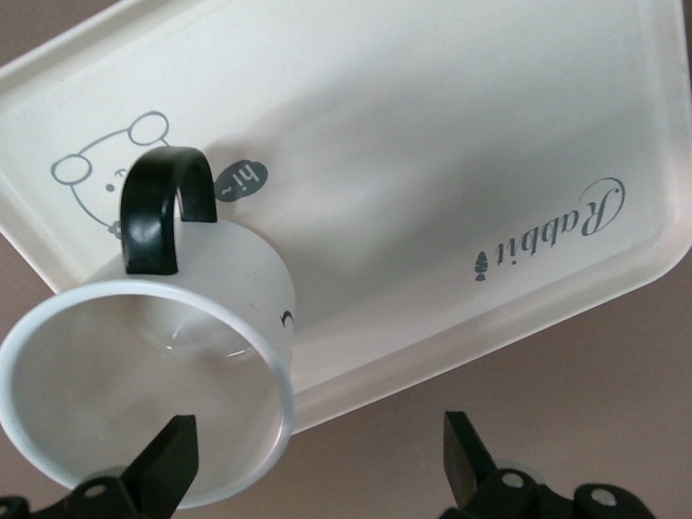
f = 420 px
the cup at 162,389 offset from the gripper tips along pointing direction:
33 mm
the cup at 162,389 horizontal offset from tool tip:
Left 78 mm
